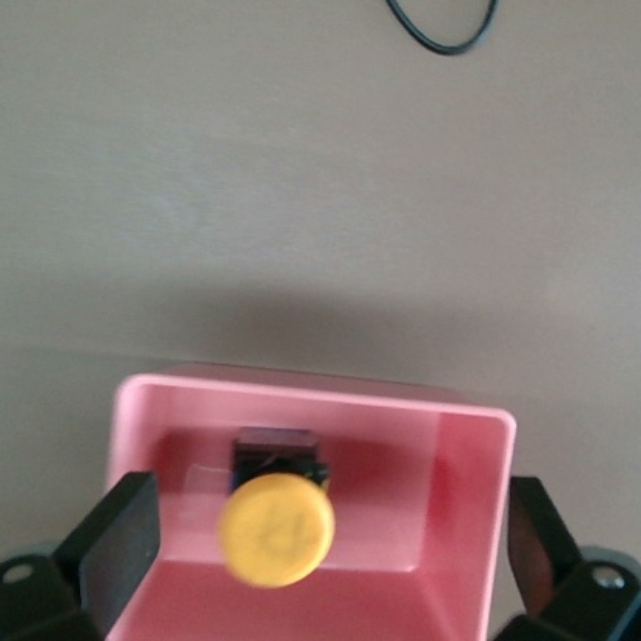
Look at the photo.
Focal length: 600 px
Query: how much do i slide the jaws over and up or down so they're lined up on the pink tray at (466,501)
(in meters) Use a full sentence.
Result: The gripper is lined up with the pink tray at (466,501) once it moves 0.049m to the right and 0.049m down.
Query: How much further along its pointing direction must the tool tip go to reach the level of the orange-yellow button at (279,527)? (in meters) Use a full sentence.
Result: Depth-wise, along the approach, the orange-yellow button at (279,527) lies in front of the fingers by 0.034m.
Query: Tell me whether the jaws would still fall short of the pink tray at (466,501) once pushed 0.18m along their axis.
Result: no
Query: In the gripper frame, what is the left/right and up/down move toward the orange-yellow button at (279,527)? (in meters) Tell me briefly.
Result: It's 0.022m to the left and 0.030m down.
